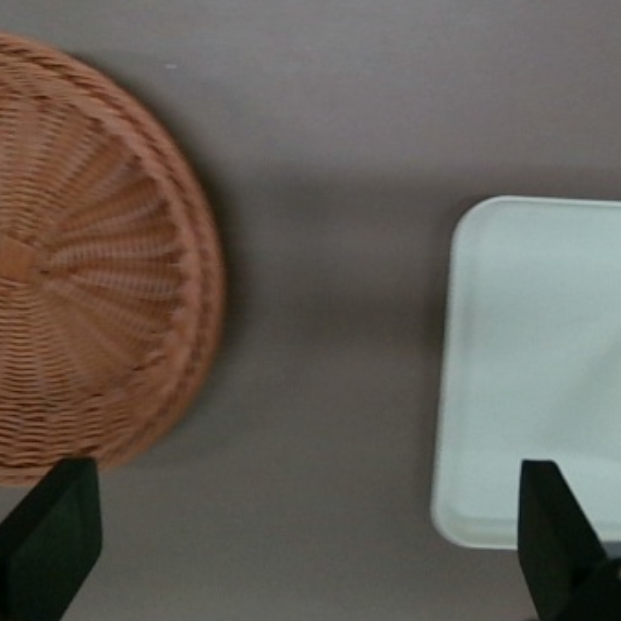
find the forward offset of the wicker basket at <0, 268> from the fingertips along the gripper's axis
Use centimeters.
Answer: 32.2
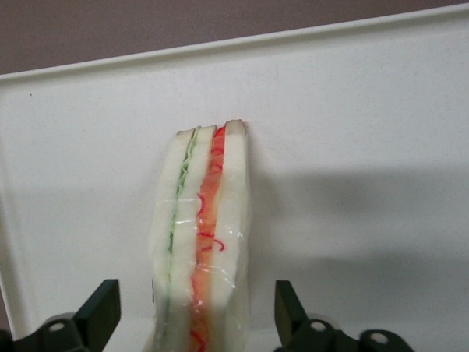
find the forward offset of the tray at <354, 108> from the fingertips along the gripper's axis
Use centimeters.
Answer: 3.7
